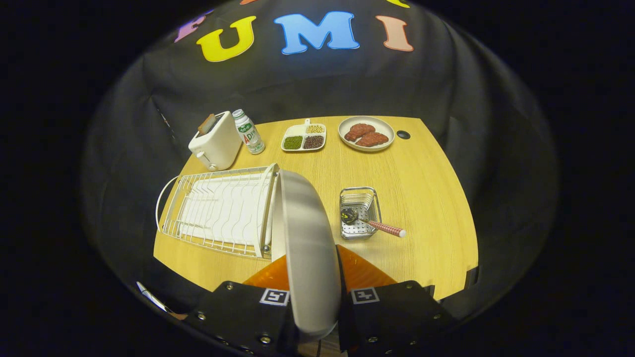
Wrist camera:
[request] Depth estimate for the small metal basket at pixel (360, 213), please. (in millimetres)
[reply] 364 millimetres
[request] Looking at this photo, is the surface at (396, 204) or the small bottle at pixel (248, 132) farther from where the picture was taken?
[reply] The small bottle at pixel (248, 132)
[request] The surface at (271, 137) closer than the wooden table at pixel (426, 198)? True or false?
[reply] False
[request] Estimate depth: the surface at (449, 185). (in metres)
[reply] 0.382 metres
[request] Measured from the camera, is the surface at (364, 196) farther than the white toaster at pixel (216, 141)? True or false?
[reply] False
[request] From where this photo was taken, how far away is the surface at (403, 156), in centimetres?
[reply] 47.7 centimetres
